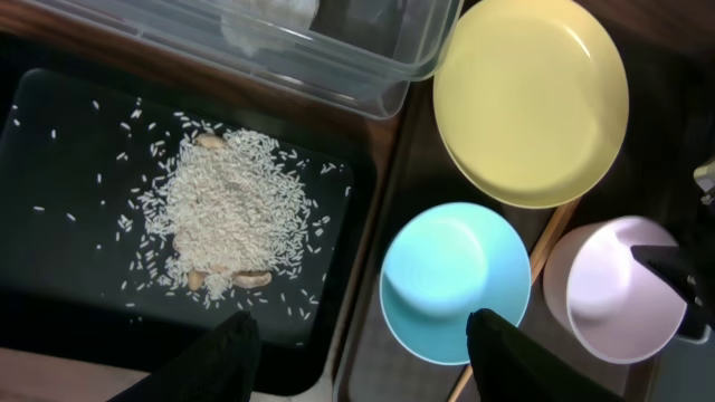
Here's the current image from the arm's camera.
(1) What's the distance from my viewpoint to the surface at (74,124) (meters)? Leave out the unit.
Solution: 0.259
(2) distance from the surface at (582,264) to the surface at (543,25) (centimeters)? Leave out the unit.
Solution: 21.9
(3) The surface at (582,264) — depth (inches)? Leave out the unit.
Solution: 13.1
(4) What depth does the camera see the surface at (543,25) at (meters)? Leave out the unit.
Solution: 0.320
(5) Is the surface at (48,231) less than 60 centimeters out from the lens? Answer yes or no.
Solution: yes
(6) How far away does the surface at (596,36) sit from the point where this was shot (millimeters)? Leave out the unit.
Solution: 316
